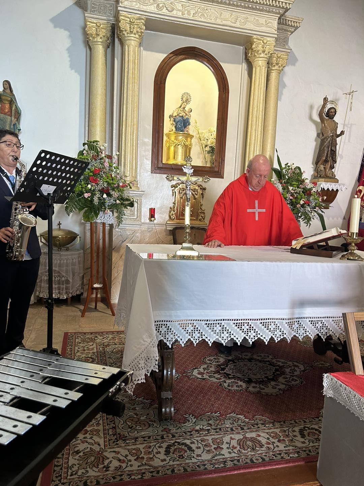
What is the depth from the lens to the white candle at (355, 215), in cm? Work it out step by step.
Edge pixels: (356, 196), (353, 233)
True size parallel to the image plane: about 26.8 cm
Size in pixels = sqrt((356 - 353)^2 + (233 - 196)^2) = 37 px
Focal length: about 390 px
Distance from the camera = focal length * true size / size in pixels = 390 * 26.8 / 37 = 282.5 cm
